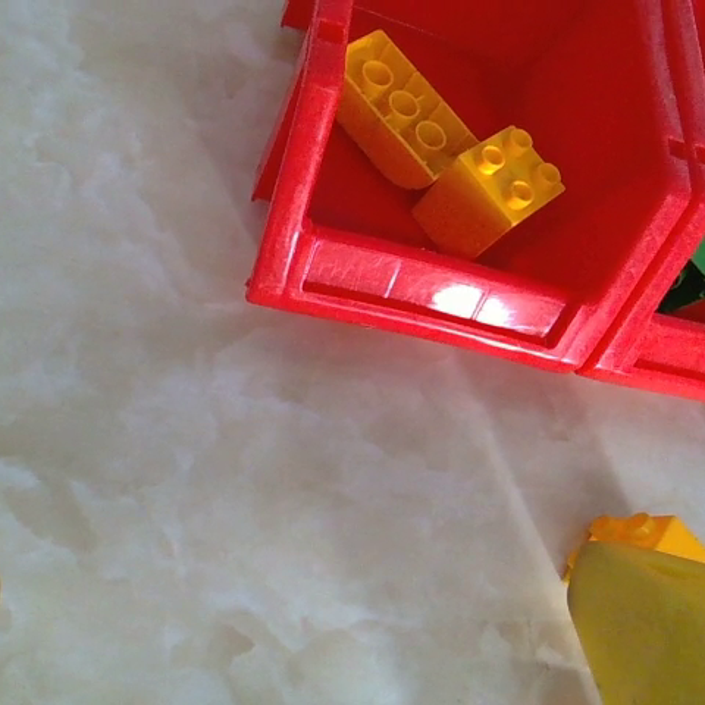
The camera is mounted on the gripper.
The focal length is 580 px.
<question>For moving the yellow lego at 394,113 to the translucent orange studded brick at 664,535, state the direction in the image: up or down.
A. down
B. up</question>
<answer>A</answer>
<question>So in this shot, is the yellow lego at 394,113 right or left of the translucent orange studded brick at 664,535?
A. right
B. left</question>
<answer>B</answer>
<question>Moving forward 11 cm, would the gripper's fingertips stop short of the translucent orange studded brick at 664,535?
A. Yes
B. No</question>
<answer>B</answer>
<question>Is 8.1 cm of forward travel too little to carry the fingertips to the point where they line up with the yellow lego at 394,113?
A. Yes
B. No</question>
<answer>A</answer>
